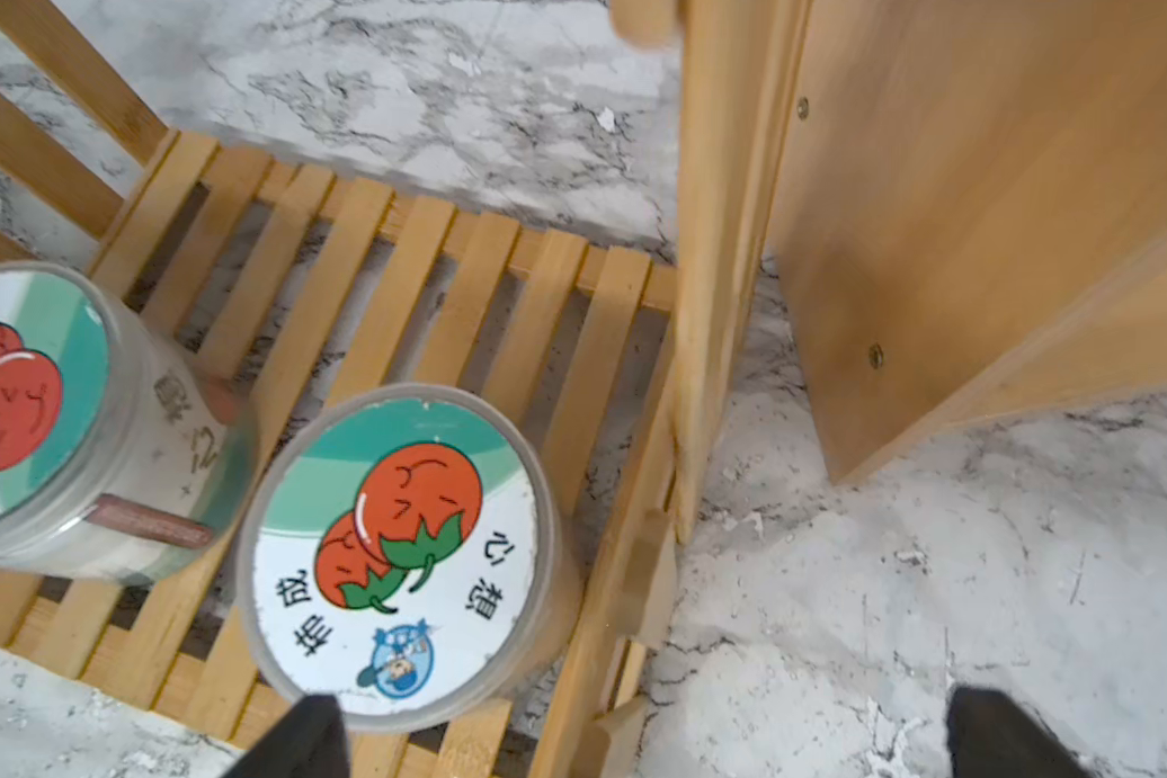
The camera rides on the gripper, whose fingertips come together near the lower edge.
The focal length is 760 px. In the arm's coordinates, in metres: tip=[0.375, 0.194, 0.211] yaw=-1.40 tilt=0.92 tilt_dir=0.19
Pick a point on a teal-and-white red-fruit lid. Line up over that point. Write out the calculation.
Teal-and-white red-fruit lid: at (395, 563)
Going straight down, the gripper lands at: (651, 721)
Offset right in the image ≈ -0.063 m
Offset up in the image ≈ 0.034 m
Image right, in the arm's axes = (cos(yaw), sin(yaw)) = (cos(-1.40), sin(-1.40)) = (0.170, -0.985)
Image up, in the arm's axes = (-sin(yaw), cos(yaw)) = (0.985, 0.170)
Move = offset right * image right + offset up * image up = -0.063 * (0.170, -0.985) + 0.034 * (0.985, 0.170) = (0.023, 0.068) m
Target = tip + move = (0.375, 0.194) + (0.023, 0.068) = (0.398, 0.262) m
Length of the move = sqrt(0.023^2 + 0.068^2) = 0.072 m
Lined up to begin with (within 0.02 m)? 0.072 >= 0.02, so no
